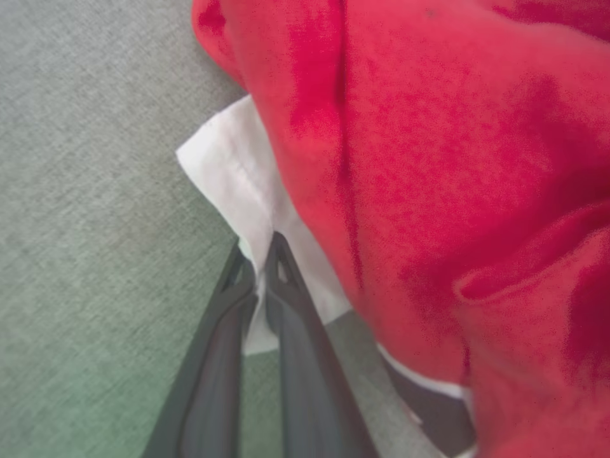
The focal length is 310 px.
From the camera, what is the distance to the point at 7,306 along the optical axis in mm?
82

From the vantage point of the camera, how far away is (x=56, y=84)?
0.306 feet

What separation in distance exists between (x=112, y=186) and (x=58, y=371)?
5.6 centimetres

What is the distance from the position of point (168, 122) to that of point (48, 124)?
3.8 centimetres

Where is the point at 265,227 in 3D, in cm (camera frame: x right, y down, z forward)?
(-1.2, -0.1, 9.3)

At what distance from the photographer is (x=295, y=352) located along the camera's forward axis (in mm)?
68

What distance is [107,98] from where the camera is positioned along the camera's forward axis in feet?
0.314

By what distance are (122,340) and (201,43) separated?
0.097 meters

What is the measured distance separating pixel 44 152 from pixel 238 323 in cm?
8.3

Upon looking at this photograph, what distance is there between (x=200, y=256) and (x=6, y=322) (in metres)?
0.059

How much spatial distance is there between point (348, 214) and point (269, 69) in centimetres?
3.6

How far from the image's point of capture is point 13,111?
0.089 m

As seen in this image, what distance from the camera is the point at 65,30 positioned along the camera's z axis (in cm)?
9.6

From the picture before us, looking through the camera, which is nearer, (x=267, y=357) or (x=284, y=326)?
(x=284, y=326)

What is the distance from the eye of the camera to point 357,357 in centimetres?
10.2

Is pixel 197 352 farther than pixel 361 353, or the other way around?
pixel 361 353

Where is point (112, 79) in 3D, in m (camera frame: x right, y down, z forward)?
(-0.065, -0.051, 0.097)

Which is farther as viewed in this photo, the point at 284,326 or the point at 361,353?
the point at 361,353

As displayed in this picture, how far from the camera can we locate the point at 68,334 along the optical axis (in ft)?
0.277

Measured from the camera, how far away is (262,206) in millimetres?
93

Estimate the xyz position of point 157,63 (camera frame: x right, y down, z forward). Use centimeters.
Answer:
(-5.1, -5.7, 10.1)
